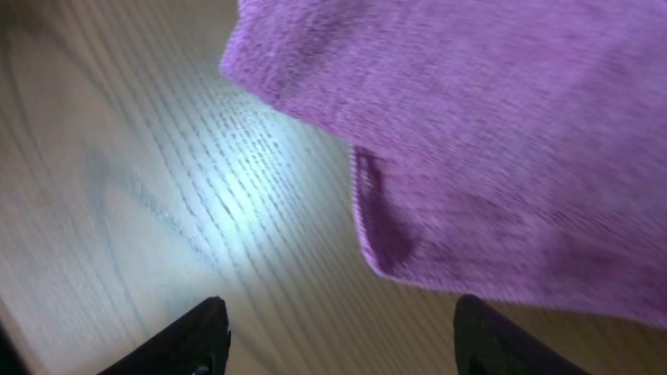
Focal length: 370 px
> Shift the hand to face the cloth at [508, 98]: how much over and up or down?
65 mm to the right / 46 mm up
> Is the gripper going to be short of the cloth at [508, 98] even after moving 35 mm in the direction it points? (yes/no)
Yes
